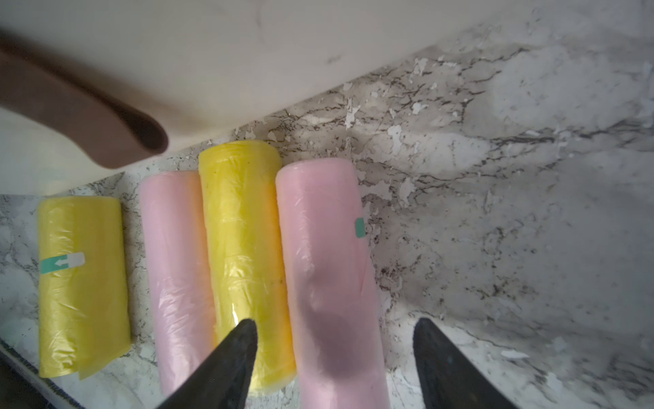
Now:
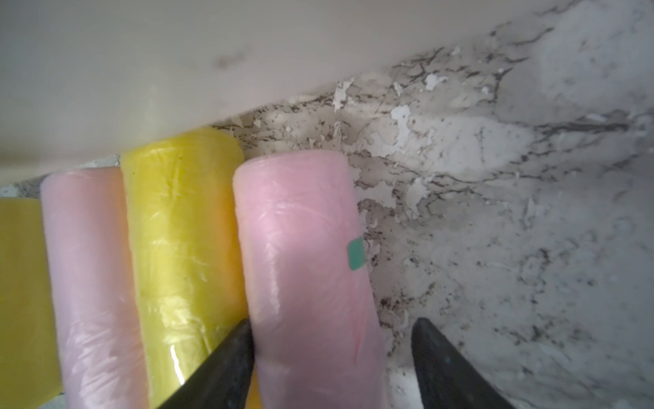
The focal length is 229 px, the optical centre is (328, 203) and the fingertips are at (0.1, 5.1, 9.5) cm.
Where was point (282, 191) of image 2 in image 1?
[310, 184]
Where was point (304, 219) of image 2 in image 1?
[325, 202]
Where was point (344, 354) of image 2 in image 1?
[351, 292]
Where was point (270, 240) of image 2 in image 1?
[302, 216]
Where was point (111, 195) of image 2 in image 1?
[190, 190]
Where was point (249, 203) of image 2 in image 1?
[287, 192]
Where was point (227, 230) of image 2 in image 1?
[269, 214]
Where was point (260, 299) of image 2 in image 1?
[297, 256]
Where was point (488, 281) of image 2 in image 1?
[460, 252]
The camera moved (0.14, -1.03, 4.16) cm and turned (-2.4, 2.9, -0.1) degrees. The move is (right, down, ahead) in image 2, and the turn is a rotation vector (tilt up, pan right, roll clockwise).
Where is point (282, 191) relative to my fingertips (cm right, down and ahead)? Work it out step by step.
Match in image 1: (310, 184)
Lens distortion: small
Without the rotation = (310, 184) rotated by (2.4, -2.9, 0.1) degrees = (298, 174)
Parallax in y = 174 - 191 = -17 px
Pixels from centre = 174 - 203 = -29 px
Depth = (focal length * move down - pixels from centre * move ahead) / parallax = (229 * (-1.03) - (-29) * 4.16) / (-17) = (-235.87 - (-120.64)) / (-17) = -115.23 / (-17) = 6.8 cm
Right of the camera = (x - centre x) * depth / focal length = (282 - 328) * 6.8 / 229 = -1.4 cm
Down from the camera = (y - centre y) * depth / focal length = (191 - 203) * 6.8 / 229 = -0.4 cm
Offset = (right, down, depth) - fingertips = (-1.4, -0.4, 6.8) - (0.1, 5.1, 9.5) = (-1.5, -5.5, -2.7) cm
Would the fingertips close on that exact spot? no
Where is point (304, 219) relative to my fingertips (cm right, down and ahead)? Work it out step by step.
Match in image 1: (325, 202)
Lens distortion: small
Without the rotation = (325, 202) rotated by (2.4, -2.9, 0.1) degrees = (313, 192)
Parallax in y = 192 - 219 = -27 px
Pixels from centre = 192 - 203 = -11 px
Depth = (focal length * move down - pixels from centre * move ahead) / parallax = (229 * (-1.03) - (-11) * 4.16) / (-27) = (-235.87 - (-45.76)) / (-27) = -190.11 / (-27) = 7.0 cm
Right of the camera = (x - centre x) * depth / focal length = (304 - 328) * 7.0 / 229 = -0.7 cm
Down from the camera = (y - centre y) * depth / focal length = (219 - 203) * 7.0 / 229 = 0.5 cm
Offset = (right, down, depth) - fingertips = (-0.7, 0.5, 7.0) - (0.1, 5.1, 9.5) = (-0.8, -4.6, -2.5) cm
Would the fingertips close on that exact spot? no
